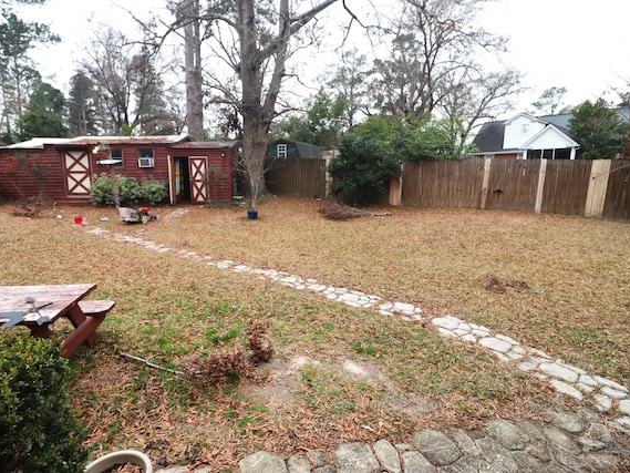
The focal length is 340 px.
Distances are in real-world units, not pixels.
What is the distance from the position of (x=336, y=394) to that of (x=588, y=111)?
20.1 m

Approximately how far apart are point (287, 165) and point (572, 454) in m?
14.5

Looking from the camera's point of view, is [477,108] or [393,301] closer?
[393,301]

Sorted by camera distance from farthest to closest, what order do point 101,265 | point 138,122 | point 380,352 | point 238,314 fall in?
point 138,122 > point 101,265 > point 238,314 > point 380,352

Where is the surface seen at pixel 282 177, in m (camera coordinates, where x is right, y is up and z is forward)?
(-1.54, 2.76, 15.85)

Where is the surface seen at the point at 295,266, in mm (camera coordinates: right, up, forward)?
(-349, -513, 5755)

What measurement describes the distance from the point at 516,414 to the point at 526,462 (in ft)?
1.41

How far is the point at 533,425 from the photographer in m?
2.27

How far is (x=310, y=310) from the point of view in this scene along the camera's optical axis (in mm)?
3867

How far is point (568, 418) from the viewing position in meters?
2.36

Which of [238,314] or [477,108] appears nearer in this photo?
[238,314]

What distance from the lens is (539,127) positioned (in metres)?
21.9

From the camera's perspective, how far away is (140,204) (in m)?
12.7

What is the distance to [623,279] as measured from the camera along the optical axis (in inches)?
197

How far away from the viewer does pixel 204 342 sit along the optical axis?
9.92 ft

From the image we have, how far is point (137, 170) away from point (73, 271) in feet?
30.0

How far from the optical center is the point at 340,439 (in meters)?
2.04

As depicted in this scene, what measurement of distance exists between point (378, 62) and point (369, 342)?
21.4 metres

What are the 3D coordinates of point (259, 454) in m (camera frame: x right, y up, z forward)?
(-0.32, -1.24, 1.89)

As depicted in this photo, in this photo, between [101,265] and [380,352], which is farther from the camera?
[101,265]

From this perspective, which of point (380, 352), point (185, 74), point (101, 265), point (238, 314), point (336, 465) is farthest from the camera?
point (185, 74)

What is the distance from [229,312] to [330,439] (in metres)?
2.00

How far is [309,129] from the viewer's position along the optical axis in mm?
24776
